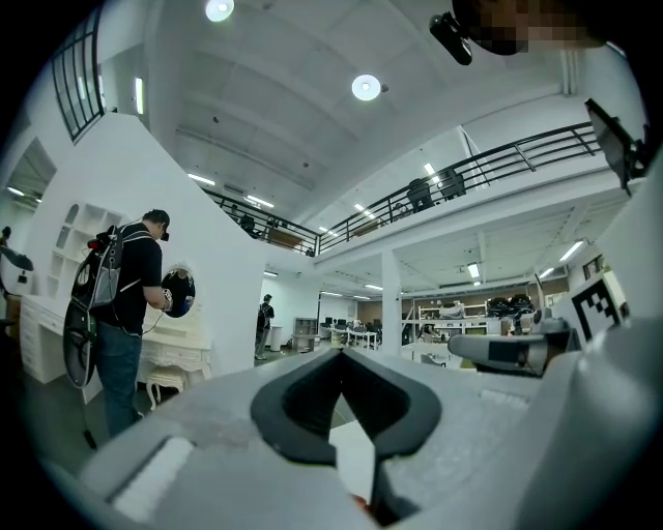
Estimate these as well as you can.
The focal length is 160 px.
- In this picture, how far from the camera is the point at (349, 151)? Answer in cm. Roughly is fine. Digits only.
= 428
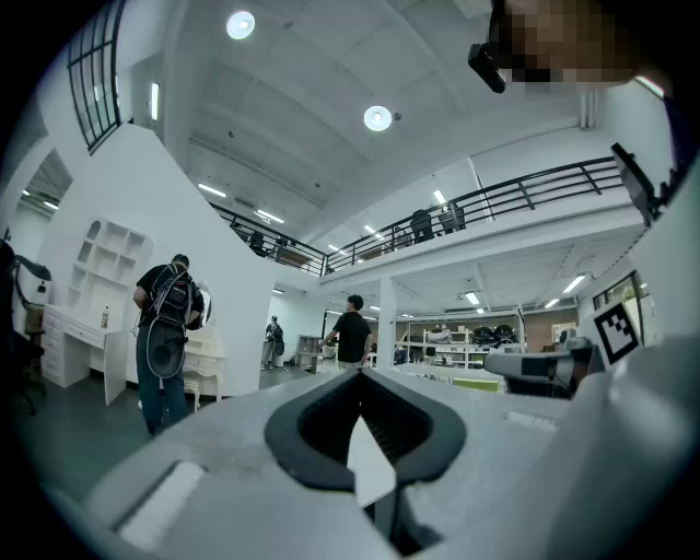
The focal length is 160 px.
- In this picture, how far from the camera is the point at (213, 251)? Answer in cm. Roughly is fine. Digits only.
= 184
